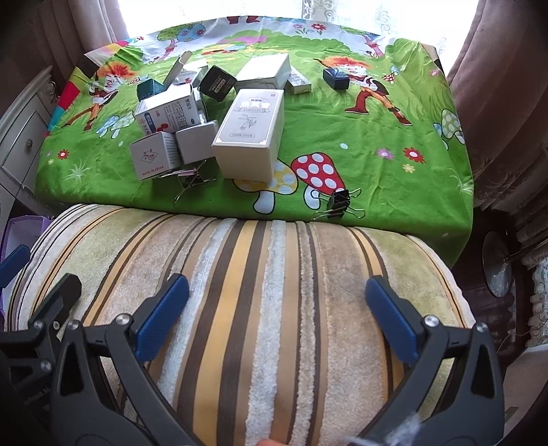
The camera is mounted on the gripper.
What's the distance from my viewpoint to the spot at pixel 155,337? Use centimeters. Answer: 6.7 centimeters
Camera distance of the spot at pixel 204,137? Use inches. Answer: 7.3 inches
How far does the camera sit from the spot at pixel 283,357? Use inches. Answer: 3.3 inches
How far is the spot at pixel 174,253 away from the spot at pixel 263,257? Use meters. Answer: 0.063 meters
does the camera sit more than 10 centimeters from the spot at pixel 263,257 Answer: yes
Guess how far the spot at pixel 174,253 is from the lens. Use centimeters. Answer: 13.3 centimeters
